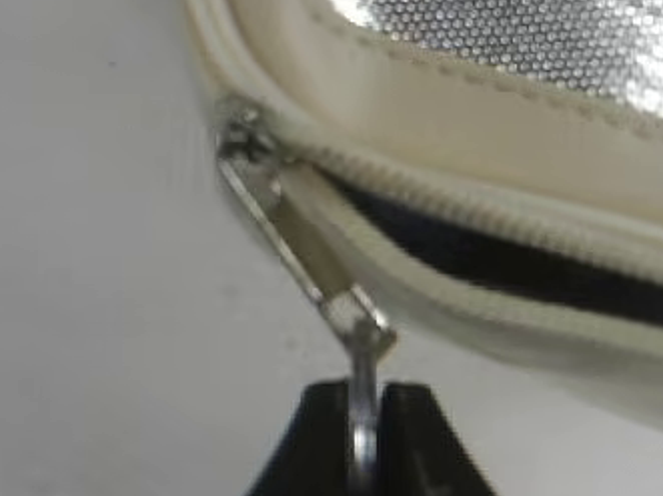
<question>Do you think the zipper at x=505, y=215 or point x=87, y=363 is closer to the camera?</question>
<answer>It looks like the zipper at x=505, y=215 is nearer.</answer>
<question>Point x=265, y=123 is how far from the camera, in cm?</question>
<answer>Roughly 12.0 cm.</answer>
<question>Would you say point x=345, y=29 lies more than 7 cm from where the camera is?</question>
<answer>Yes.</answer>
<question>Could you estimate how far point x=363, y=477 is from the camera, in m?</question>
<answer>About 0.107 m.</answer>
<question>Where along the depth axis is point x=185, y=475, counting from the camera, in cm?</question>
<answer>Looks like 25.8 cm.</answer>
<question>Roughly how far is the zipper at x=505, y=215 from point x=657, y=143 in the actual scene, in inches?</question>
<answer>Approximately 0.8 in.</answer>
